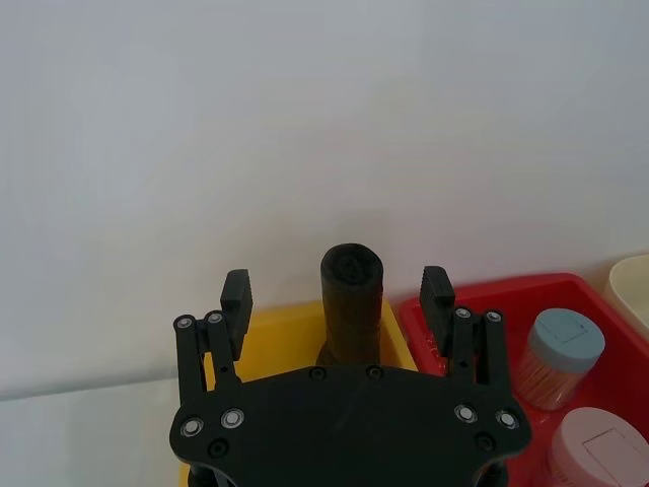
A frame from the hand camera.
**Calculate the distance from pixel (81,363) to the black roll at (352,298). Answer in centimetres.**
I'd say 33.3 centimetres.

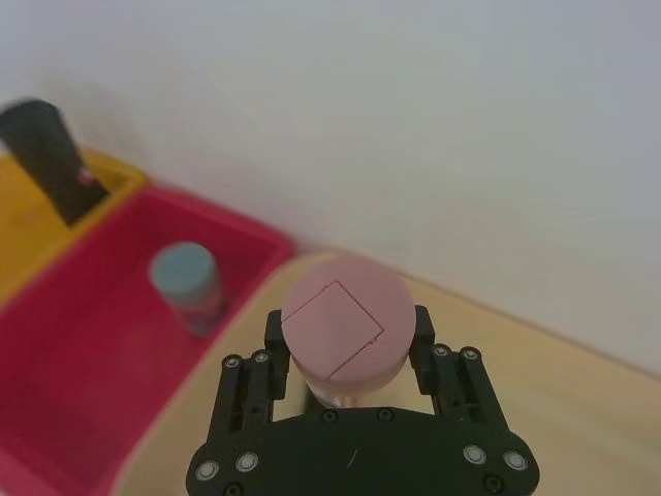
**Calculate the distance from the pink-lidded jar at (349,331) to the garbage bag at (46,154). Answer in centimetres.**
I'd say 33.1 centimetres.

